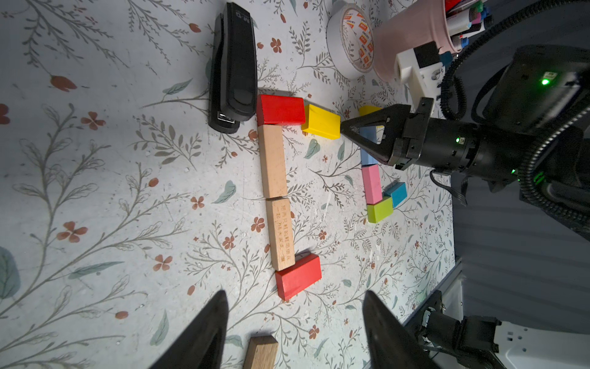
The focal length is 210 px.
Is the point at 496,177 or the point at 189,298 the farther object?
the point at 496,177

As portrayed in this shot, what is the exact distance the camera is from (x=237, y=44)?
177 mm

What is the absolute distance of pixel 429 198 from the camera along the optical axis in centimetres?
52.3

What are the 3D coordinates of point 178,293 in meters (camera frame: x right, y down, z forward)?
(-0.103, 0.090, 0.182)

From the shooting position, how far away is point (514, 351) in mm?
338

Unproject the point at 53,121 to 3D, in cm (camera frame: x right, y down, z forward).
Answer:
(-16.2, -4.0, 13.8)

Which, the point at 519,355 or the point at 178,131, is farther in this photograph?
the point at 519,355

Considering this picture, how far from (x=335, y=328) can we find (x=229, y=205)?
240 mm

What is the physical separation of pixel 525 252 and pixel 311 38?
2.486 ft

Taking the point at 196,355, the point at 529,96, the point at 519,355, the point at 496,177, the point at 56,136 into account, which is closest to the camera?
the point at 196,355

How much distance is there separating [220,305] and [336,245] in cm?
24.6

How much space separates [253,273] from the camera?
0.228 meters

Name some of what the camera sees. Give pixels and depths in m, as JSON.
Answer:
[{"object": "black stapler", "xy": [235, 63], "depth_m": 0.173}]

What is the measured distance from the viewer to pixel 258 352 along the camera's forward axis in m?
0.215

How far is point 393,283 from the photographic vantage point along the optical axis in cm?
41.1

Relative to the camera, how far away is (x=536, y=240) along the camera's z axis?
54.1cm

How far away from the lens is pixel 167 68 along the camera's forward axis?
0.588ft
